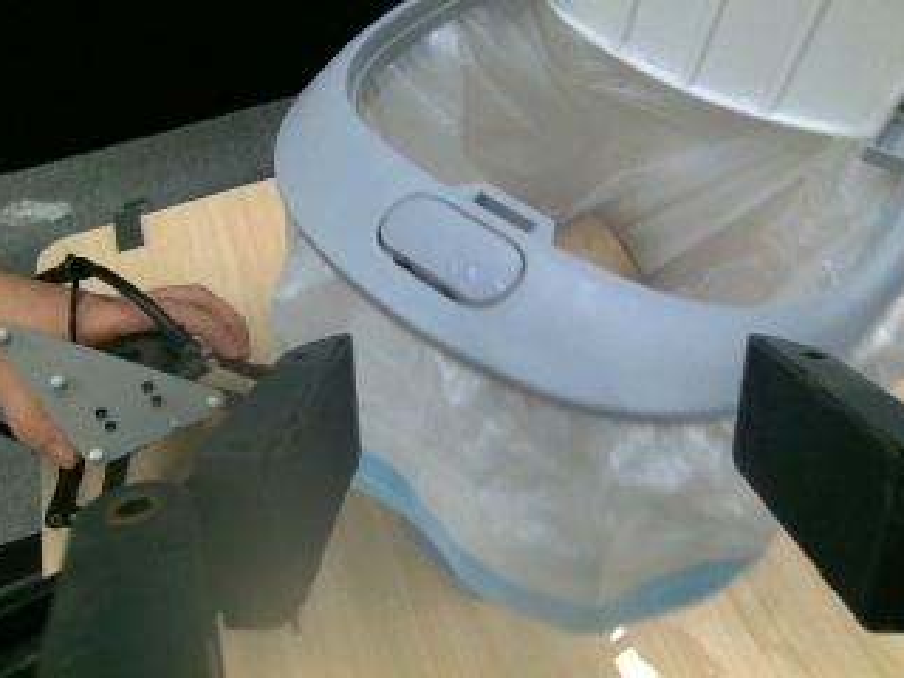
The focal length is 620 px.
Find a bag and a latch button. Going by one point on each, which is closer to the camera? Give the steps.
Bag: pixel (603, 156), depth: about 32.7 cm
Latch button: pixel (450, 250), depth: about 15.6 cm
Depths: 15.6 < 32.7
Closer: latch button
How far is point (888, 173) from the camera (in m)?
0.189
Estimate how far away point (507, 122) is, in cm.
29.3
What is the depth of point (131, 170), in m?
1.520
